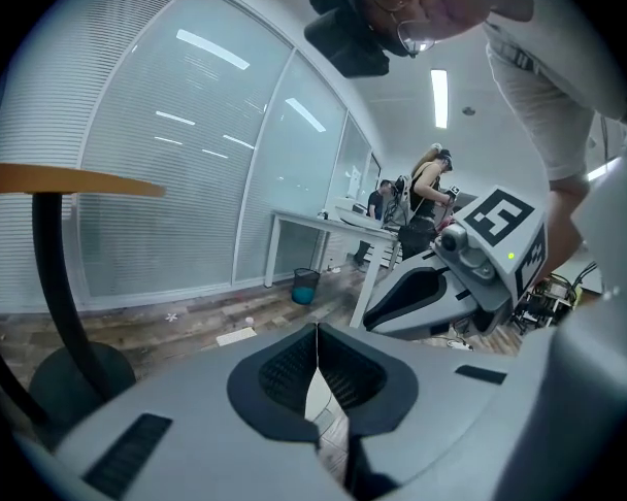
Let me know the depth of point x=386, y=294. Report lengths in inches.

The depth of point x=386, y=294 is 6.3 inches.

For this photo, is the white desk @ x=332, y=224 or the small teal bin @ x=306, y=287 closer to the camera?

Of the small teal bin @ x=306, y=287 and the white desk @ x=332, y=224, the one nearer the lens is the white desk.

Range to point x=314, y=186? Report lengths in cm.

Point x=314, y=186 appears at a camera distance of 170.4 centimetres.

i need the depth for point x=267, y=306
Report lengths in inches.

Measured from the camera, point x=267, y=306 is 46.5 inches away.

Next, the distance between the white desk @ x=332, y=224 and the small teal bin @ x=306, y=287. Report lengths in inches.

A string stretched from the white desk @ x=332, y=224 to the small teal bin @ x=306, y=287 would measure 25.1 inches.

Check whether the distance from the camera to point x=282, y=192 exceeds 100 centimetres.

Yes

